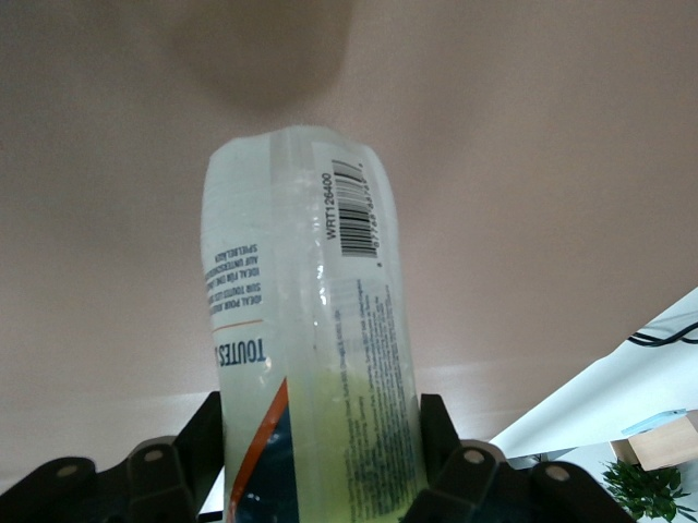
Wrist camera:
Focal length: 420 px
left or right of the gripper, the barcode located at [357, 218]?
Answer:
Should be right.
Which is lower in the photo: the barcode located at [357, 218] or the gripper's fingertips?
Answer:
In the photo, the gripper's fingertips appear lower than the barcode located at [357, 218].
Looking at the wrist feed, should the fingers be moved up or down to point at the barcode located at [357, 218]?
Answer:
That's a move up.
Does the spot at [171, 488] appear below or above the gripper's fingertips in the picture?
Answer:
The spot at [171, 488] appears below the gripper's fingertips in the picture.
